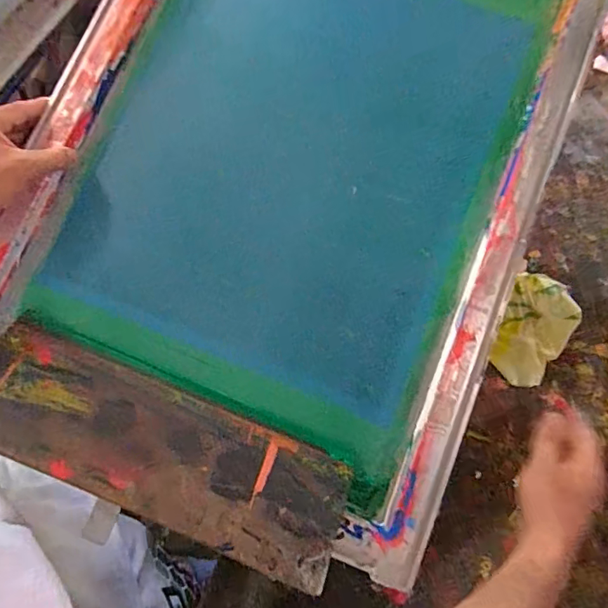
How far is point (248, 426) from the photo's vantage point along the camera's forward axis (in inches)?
18.12

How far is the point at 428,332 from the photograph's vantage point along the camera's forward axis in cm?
49.3

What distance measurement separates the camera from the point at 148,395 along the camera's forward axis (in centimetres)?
45.6

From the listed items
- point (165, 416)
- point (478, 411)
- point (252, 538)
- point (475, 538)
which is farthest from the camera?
point (478, 411)

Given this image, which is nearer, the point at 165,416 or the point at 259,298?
the point at 165,416

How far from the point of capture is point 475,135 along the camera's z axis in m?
0.538

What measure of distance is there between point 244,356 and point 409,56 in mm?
410

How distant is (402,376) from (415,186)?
0.726 feet

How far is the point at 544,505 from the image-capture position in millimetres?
416

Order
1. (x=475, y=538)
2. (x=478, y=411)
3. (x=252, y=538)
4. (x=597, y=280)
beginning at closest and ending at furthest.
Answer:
(x=252, y=538) → (x=475, y=538) → (x=478, y=411) → (x=597, y=280)

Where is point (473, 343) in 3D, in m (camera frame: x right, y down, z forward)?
(0.171, 0.040, 0.468)

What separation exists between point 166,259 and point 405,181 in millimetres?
292

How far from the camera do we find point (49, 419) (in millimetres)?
425

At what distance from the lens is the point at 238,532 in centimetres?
40.3

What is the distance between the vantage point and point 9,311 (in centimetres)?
48.2

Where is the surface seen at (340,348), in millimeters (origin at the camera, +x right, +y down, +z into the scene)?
(40, 48, 505)

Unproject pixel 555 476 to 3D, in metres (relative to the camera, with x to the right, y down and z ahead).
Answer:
(0.230, 0.158, 0.426)

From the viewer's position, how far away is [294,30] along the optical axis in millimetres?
580

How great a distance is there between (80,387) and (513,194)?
47.9 cm

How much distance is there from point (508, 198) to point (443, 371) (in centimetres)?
19.5

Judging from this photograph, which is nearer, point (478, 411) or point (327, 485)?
point (327, 485)

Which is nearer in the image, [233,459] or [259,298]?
[233,459]

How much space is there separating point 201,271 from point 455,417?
0.316 m
